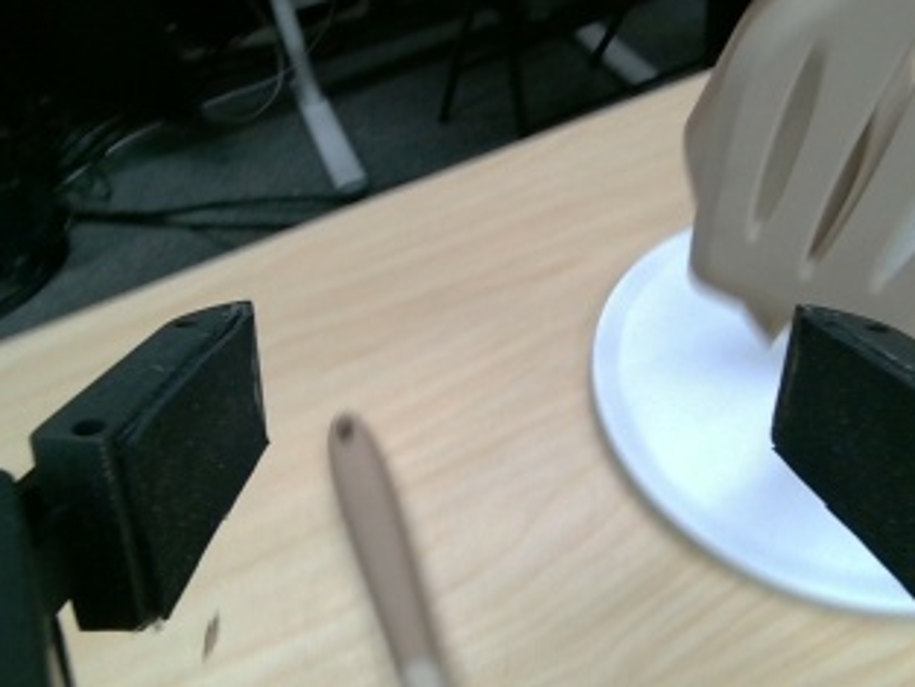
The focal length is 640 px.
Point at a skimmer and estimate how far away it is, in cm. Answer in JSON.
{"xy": [387, 548], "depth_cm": 25.6}
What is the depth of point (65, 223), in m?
1.433
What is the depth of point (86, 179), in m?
1.532
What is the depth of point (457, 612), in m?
0.252
